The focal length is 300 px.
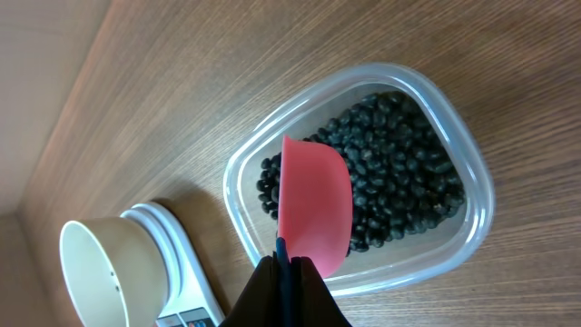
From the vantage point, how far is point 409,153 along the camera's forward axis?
0.603 feet

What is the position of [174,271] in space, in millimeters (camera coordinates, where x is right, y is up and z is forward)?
(-137, -131, 355)

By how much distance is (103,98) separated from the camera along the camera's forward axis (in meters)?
0.449

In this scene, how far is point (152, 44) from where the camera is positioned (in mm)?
355

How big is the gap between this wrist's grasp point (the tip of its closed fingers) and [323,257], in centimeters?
3.2

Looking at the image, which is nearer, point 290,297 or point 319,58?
point 290,297

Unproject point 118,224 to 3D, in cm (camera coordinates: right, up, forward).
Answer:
(-19.9, -7.3, 34.4)

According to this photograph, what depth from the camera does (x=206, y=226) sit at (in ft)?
1.184

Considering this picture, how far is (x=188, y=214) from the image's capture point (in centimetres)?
37.9

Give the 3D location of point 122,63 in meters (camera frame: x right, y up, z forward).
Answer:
(-0.226, 0.136, 0.400)

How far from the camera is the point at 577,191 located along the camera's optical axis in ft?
0.536

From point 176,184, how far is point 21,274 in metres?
0.836

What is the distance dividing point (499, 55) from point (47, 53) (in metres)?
0.545

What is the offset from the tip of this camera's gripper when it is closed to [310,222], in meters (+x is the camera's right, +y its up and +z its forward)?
(0.010, 0.010, 0.028)

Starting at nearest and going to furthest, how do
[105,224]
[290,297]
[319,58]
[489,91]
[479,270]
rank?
1. [290,297]
2. [489,91]
3. [479,270]
4. [319,58]
5. [105,224]

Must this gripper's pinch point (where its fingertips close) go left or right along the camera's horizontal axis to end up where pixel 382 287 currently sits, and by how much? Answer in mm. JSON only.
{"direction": "right", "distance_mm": 53}

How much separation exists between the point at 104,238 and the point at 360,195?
0.904ft

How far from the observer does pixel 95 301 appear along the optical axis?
40.1cm

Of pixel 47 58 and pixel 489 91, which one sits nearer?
pixel 489 91

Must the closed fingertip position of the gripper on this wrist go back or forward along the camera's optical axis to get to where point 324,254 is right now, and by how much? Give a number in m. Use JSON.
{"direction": "forward", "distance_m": 0.028}

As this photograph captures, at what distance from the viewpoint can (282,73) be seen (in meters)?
0.258

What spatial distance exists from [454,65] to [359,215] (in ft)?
0.377

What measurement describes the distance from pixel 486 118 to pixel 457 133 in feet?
0.230

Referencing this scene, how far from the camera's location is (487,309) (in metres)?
0.201

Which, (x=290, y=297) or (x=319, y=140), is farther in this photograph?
(x=319, y=140)

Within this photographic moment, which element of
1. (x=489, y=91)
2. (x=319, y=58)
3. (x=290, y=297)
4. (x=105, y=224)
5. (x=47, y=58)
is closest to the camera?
(x=290, y=297)

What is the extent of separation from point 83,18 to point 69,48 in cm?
6.5
